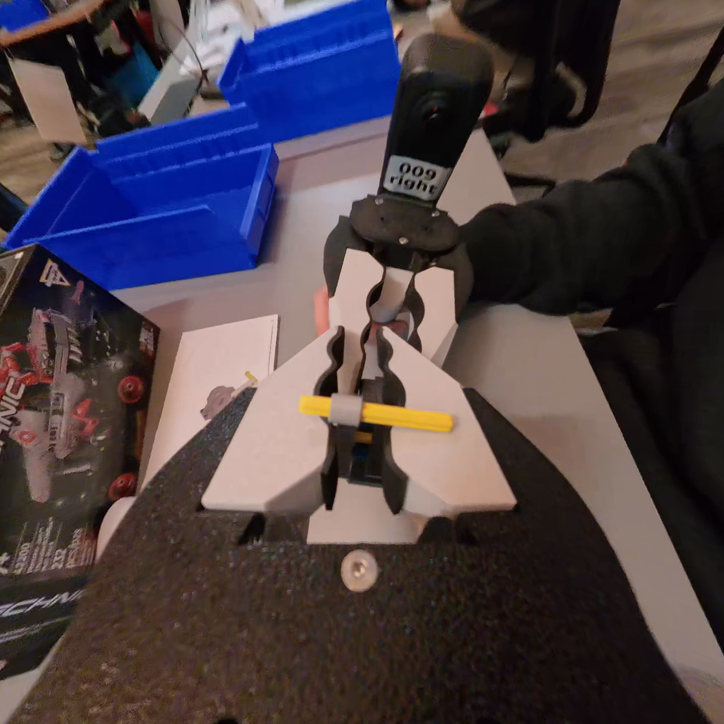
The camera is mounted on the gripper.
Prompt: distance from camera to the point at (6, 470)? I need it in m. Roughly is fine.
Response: approximately 0.21 metres

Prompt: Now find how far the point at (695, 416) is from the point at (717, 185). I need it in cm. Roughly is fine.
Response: approximately 17 centimetres

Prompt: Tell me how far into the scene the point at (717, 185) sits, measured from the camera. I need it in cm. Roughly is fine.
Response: approximately 22 centimetres

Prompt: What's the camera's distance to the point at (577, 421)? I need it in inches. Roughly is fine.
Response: approximately 10 inches

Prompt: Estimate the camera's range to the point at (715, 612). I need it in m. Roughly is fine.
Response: approximately 0.19 metres

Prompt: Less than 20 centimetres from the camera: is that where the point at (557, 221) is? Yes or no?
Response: no

